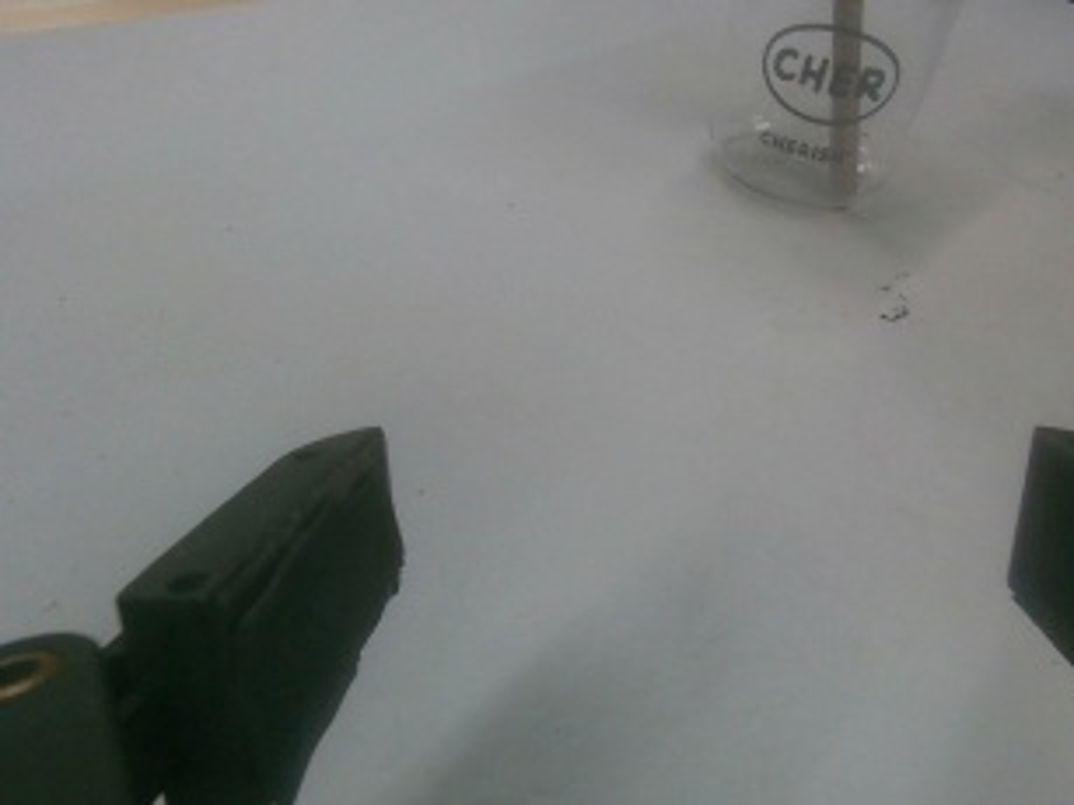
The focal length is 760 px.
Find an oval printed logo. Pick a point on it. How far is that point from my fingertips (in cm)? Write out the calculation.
Where the fingertips would meet: at (694, 471), depth ≈ 11.4 cm
Oval printed logo: at (834, 71), depth ≈ 23.5 cm
Forward = object depth - fingertip depth = 23.5 - 11.4 = 12.1 cm
Right of the fingertips ≈ 5.4 cm
Down from the fingertips ≈ -11.6 cm
Total distance = √(forward² + right² + down²) = √(12.1² + 5.4² + (-11.6)²) = 17.6 cm
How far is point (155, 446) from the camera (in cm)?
16.9
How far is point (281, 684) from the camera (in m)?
0.067
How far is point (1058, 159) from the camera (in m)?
0.343
